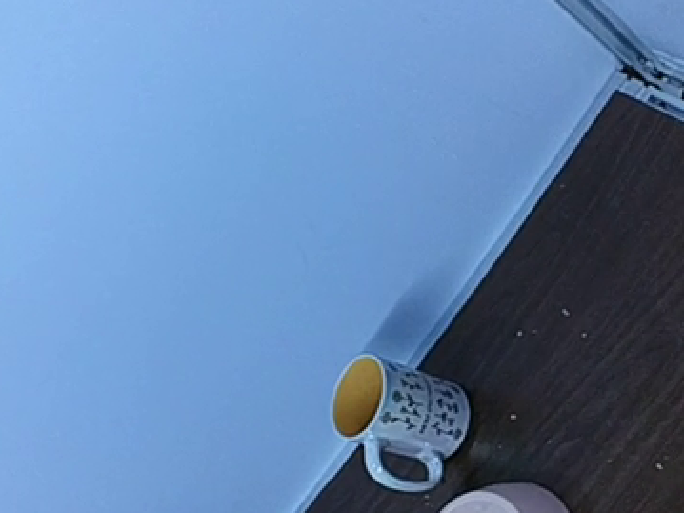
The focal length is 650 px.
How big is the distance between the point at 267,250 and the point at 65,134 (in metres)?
0.24

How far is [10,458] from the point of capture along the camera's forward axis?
27.98 inches

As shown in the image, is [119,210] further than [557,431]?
Yes

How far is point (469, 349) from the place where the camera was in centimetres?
68.9

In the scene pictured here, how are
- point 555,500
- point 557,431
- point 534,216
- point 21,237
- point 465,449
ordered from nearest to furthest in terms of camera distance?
point 555,500 < point 557,431 < point 21,237 < point 465,449 < point 534,216

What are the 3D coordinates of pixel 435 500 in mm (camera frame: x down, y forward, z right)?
(255, 640, 95)

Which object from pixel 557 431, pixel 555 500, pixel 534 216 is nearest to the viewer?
pixel 555 500

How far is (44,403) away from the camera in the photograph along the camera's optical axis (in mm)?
687

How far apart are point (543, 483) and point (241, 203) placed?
0.39m

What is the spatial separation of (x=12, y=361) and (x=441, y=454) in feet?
1.56

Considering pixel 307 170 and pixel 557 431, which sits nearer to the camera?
pixel 557 431

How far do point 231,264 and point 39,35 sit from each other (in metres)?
0.30

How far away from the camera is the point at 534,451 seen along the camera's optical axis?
22.09 inches

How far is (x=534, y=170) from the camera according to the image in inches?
27.90

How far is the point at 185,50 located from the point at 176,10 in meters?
0.04

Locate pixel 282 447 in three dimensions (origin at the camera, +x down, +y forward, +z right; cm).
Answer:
(24.4, 80.5, -7.8)

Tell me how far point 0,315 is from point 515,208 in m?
0.58

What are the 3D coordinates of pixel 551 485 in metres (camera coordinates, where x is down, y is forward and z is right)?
(0.203, 0.528, 0.184)

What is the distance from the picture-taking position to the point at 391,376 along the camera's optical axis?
0.60 metres

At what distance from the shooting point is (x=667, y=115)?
0.57m

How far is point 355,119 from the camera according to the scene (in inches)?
24.81

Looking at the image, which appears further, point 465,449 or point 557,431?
point 465,449

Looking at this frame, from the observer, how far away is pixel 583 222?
2.032ft
